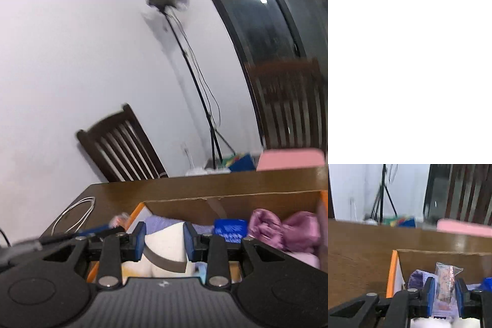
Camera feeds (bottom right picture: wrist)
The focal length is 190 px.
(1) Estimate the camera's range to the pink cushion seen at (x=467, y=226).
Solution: 1.03 m.
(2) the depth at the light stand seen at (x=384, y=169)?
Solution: 1.44 m.
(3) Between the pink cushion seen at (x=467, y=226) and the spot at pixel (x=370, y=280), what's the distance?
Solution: 0.83 m.
